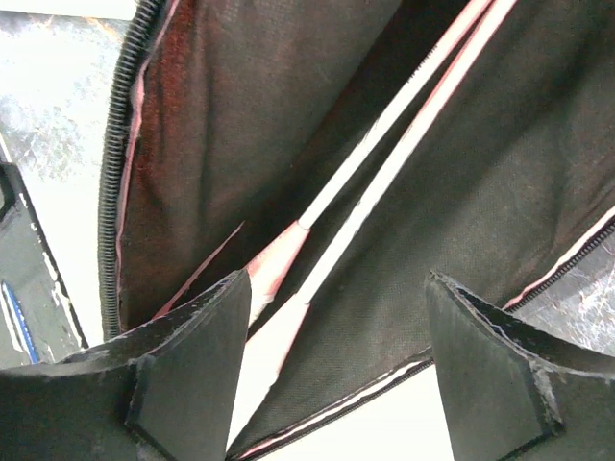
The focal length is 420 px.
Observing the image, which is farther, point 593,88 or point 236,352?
point 593,88

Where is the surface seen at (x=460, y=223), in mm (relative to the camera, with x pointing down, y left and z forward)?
(-4, -84, 221)

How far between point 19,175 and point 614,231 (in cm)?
49.1

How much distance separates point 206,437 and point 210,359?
18 millimetres

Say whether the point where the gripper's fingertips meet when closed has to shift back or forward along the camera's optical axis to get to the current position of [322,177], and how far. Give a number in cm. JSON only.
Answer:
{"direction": "forward", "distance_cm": 5.5}

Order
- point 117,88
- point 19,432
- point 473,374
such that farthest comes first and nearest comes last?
1. point 117,88
2. point 473,374
3. point 19,432

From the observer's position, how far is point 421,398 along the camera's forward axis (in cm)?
22.7

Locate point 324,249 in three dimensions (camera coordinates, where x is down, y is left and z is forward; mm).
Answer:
(9, -9, 204)

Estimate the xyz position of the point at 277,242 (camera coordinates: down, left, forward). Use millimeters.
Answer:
(6, 15, 213)

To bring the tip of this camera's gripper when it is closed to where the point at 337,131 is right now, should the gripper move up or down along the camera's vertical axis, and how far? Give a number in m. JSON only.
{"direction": "up", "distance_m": 0.064}

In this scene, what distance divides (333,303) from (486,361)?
0.168 m

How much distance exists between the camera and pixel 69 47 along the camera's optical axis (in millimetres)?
398

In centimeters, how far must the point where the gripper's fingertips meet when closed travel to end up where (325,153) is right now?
7.5

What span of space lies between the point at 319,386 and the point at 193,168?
16.1 centimetres

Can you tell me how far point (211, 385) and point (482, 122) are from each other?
191 mm

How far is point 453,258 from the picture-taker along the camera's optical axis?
0.730ft

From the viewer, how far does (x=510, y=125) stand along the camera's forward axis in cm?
21.1

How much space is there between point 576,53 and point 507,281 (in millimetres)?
121

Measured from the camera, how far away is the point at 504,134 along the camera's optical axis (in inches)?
8.35

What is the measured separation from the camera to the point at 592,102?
0.193m

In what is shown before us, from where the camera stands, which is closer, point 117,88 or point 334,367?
point 117,88

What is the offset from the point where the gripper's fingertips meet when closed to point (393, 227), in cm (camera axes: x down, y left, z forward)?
(-1.9, -3.9, 9.0)

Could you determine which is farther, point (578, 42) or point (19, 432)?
point (578, 42)

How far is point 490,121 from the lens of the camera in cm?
21.6

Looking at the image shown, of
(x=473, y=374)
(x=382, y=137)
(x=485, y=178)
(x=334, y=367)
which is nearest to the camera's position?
(x=473, y=374)

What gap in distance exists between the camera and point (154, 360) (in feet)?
0.244

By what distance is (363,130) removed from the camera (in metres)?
0.194
